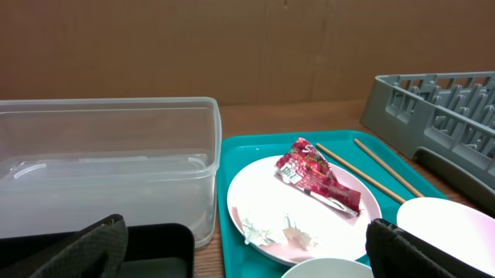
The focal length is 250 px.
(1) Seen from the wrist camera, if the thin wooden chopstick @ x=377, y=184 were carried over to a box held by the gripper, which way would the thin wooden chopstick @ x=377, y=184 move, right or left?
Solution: left
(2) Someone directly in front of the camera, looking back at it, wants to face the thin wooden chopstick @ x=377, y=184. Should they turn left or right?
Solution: left
